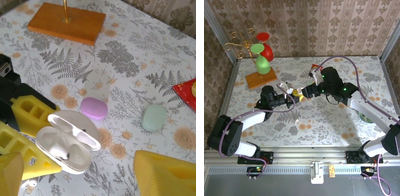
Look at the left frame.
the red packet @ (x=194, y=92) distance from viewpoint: 36cm
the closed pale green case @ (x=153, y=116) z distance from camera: 33cm
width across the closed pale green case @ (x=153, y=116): 5cm
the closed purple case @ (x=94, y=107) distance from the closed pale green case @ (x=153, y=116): 12cm
